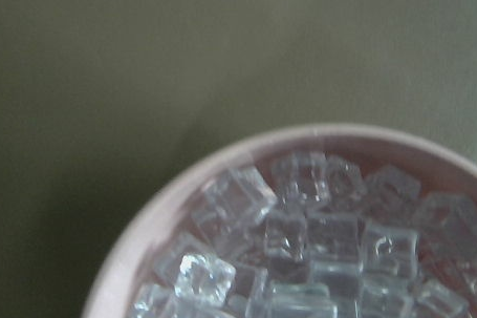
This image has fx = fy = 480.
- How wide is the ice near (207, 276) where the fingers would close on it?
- 2.5 cm
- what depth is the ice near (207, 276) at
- 22.1 cm
